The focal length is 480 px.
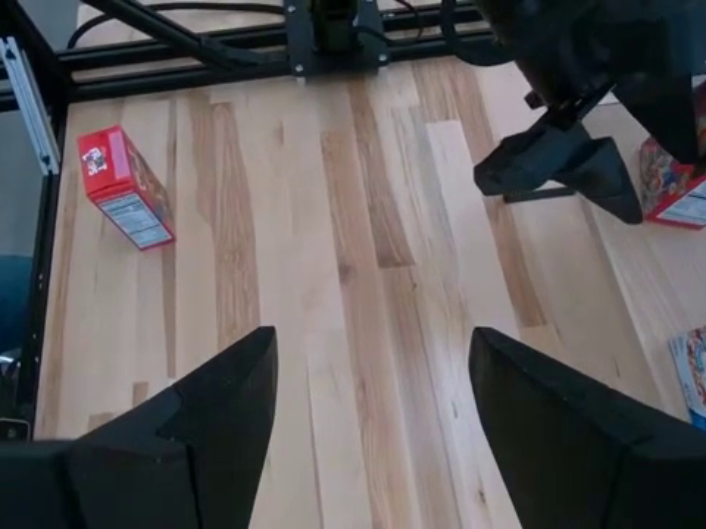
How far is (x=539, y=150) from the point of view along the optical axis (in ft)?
0.862

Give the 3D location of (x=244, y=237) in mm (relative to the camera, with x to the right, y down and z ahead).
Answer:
(-124, -31, 536)

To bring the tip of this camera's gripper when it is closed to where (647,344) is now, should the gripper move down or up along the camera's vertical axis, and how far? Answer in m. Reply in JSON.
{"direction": "down", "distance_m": 0.037}

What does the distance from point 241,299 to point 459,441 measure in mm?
262

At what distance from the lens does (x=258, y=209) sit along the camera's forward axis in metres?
0.551

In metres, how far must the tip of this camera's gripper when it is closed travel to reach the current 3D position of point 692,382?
0.307

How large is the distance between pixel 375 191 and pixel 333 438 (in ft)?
0.910

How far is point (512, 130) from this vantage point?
0.595 meters

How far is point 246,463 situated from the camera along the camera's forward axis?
0.080 meters

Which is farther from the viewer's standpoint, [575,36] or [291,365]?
[291,365]

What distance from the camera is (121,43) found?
24.55 inches

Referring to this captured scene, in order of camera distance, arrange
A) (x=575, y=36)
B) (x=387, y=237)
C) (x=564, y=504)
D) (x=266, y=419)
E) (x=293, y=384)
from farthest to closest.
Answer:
(x=387, y=237)
(x=293, y=384)
(x=575, y=36)
(x=266, y=419)
(x=564, y=504)

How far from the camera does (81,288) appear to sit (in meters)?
0.511

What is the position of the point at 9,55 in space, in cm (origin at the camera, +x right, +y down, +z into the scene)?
(-39.0, -23.8, 51.6)

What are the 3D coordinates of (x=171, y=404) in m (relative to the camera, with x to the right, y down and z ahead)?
(-0.026, 0.020, 0.067)

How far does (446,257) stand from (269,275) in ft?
0.638

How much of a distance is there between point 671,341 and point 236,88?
549 millimetres

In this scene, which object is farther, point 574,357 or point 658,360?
point 574,357

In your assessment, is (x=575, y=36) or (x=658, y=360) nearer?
(x=575, y=36)

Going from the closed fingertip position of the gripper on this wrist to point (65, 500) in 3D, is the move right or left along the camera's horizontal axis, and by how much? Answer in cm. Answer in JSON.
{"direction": "left", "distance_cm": 2.7}

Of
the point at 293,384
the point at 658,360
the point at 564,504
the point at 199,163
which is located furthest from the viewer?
the point at 199,163

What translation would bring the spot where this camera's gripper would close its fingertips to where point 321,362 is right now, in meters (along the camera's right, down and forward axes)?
(-0.038, 0.080, 0.373)

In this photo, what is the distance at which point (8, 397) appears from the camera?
0.442m

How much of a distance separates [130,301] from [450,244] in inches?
14.07

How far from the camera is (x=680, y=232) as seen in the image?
14.77 inches

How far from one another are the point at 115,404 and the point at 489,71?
1.961 feet

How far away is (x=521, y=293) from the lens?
0.513 m
